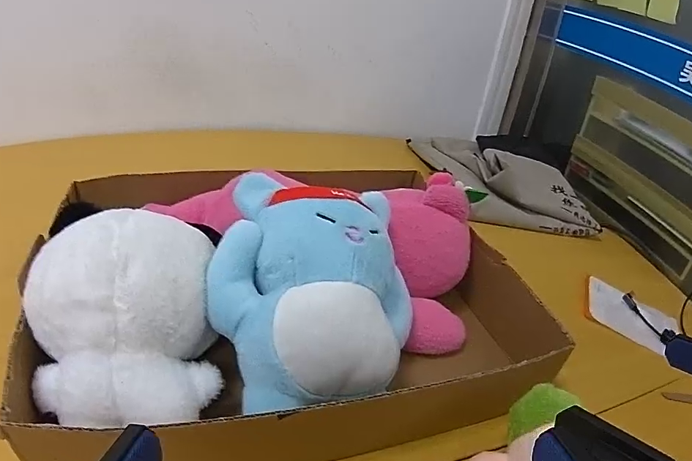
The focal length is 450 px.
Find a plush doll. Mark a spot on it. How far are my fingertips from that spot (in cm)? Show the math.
Where the fingertips would meet: pixel (345, 410), depth ≈ 13.1 cm
Plush doll: pixel (307, 293), depth ≈ 29.3 cm
Ahead = object depth - fingertip depth = 29.3 - 13.1 = 16.2 cm
Right of the fingertips ≈ -2.6 cm
Down from the fingertips ≈ -3.5 cm
Straight-line distance = sqrt(ahead^2 + right^2 + down^2) = sqrt(16.2^2 + (-2.6)^2 + (-3.5)^2) = 16.8 cm
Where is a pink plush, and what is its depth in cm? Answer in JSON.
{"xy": [428, 230], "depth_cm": 44.0}
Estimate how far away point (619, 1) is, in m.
0.709
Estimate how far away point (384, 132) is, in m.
1.004
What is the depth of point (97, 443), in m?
0.224
